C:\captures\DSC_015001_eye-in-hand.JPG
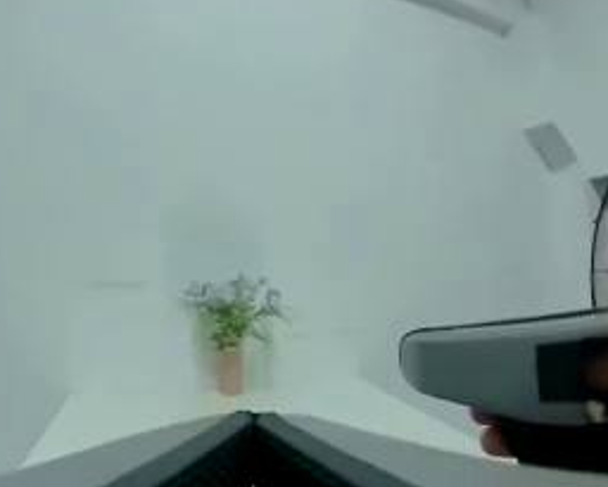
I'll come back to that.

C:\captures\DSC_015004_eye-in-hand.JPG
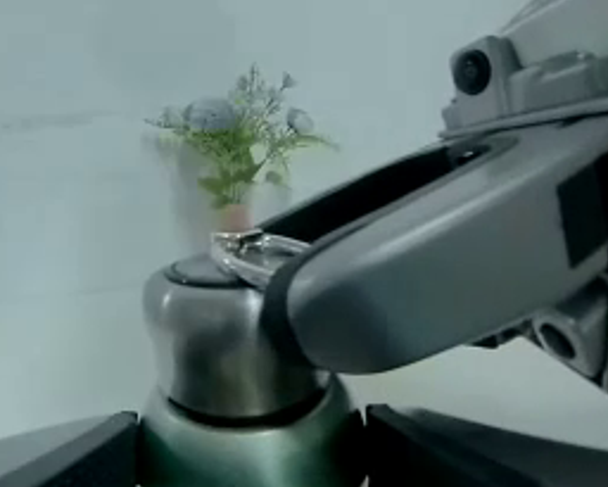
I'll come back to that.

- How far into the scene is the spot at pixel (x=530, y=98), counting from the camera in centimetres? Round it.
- 11 cm.
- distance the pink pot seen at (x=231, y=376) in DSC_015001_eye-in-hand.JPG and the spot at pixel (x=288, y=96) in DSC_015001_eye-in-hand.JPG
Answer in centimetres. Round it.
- 82 cm.
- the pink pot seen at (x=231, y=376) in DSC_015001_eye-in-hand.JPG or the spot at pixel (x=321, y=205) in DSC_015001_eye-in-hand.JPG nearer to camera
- The pink pot seen at (x=231, y=376) in DSC_015001_eye-in-hand.JPG.
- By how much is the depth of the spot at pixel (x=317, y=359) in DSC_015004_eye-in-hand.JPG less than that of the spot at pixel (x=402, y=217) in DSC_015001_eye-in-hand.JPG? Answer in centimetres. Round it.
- 109 cm.
